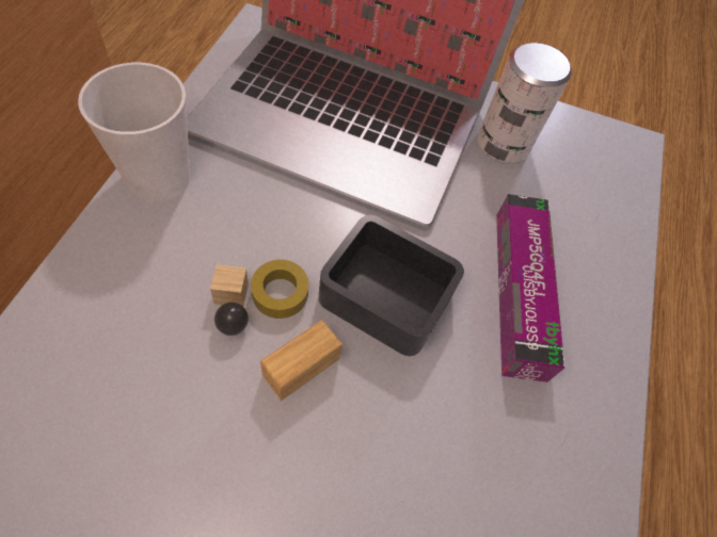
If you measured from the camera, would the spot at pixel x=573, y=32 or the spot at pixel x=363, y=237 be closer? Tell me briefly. The spot at pixel x=363, y=237, I think.
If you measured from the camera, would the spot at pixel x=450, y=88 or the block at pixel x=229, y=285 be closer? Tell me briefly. The block at pixel x=229, y=285, I think.
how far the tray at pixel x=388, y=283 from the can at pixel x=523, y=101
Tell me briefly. Approximately 24cm.
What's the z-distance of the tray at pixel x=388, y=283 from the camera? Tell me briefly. About 55cm from the camera.
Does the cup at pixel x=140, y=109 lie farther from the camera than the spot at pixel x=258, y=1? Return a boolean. False
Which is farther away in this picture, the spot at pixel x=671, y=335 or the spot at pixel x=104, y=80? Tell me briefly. Farther: the spot at pixel x=671, y=335
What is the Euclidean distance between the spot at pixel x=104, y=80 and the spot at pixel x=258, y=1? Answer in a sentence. That's roughly 142cm.
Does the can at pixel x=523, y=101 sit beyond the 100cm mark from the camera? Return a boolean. False
